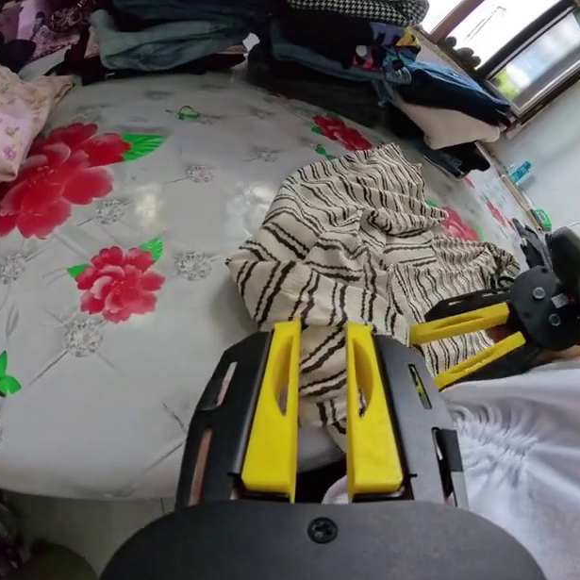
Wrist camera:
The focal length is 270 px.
Prompt: Find the depth of pixel column 120, row 350. [centimetres]
Response: 18 cm

Prompt: Find the depth of pixel column 115, row 190. [centimetres]
Response: 25 cm

Prompt: Find the depth of pixel column 313, row 89. [centimetres]
Response: 51 cm

Prompt: Find the depth of pixel column 174, row 422. [centimetres]
Response: 17 cm

Prompt: Find the depth of pixel column 500, row 205. [centimetres]
Response: 93 cm

